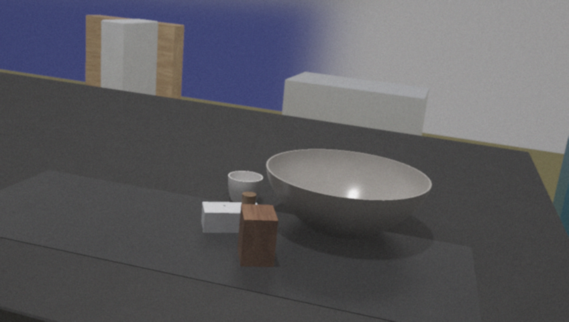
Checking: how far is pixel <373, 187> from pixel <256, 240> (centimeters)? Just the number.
29

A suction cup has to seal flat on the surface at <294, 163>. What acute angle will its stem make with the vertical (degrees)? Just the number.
67

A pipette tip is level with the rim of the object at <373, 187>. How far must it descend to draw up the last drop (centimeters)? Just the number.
8

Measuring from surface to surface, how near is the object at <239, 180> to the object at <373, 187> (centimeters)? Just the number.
3

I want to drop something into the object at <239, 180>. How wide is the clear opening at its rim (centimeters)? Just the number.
5

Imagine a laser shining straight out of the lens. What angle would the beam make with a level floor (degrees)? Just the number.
16

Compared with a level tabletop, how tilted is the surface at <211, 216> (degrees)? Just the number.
89

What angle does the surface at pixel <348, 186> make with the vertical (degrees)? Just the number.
45

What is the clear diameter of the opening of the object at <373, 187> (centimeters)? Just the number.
23

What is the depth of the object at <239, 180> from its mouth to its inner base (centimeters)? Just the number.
3

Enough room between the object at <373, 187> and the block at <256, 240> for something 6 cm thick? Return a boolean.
false

